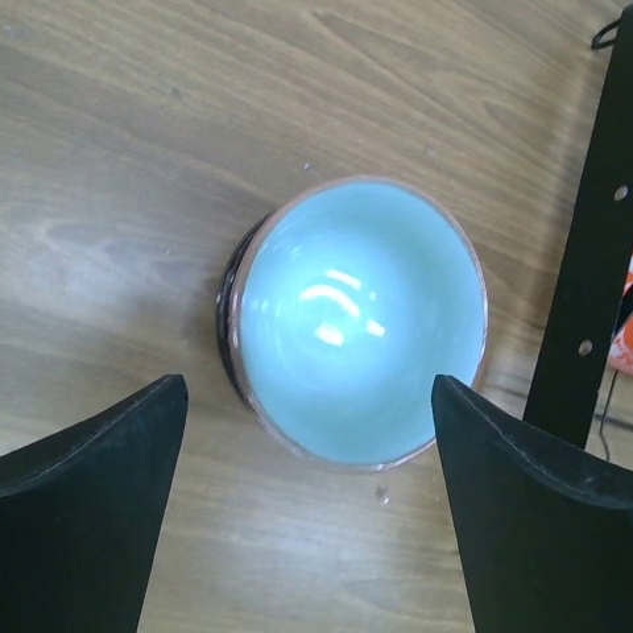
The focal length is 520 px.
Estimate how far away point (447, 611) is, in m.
0.331
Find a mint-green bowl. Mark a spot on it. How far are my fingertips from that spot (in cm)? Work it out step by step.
Where the fingertips would meet: pixel (308, 388), depth ≈ 14.9 cm
Mint-green bowl: pixel (360, 323), depth ≈ 24.0 cm
Forward = object depth - fingertip depth = 24.0 - 14.9 = 9.1 cm
Right of the fingertips ≈ 2.0 cm
Down from the fingertips ≈ -1.8 cm
Total distance = √(forward² + right² + down²) = √(9.1² + 2.0² + (-1.8)²) = 9.5 cm
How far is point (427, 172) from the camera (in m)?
0.321
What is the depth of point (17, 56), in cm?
24.2
